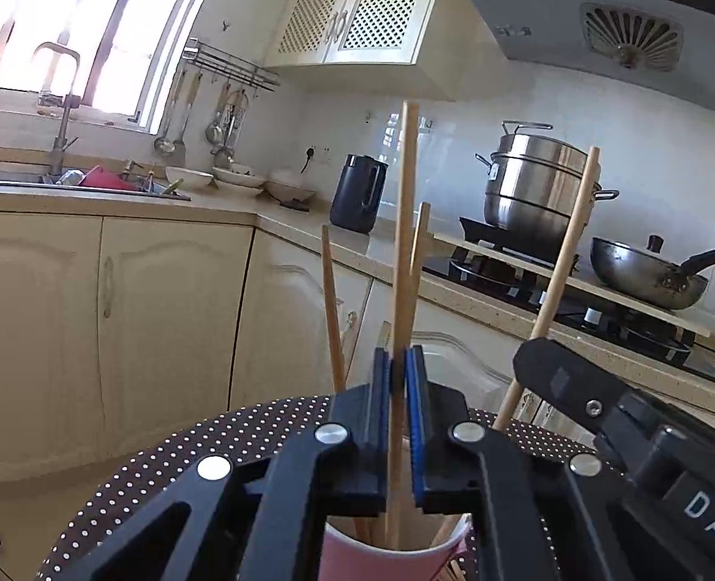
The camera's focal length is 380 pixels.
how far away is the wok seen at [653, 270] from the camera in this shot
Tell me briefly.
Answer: Depth: 22.8 inches.
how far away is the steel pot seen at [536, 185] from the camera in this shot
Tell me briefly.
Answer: Depth: 29.9 inches.
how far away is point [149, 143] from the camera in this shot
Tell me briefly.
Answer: Depth: 45.2 inches.
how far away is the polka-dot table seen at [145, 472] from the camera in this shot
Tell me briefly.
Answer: Depth: 8.8 inches.
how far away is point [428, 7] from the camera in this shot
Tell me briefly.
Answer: Depth: 35.8 inches.
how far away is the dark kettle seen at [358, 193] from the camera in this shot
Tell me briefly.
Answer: Depth: 43.7 inches.
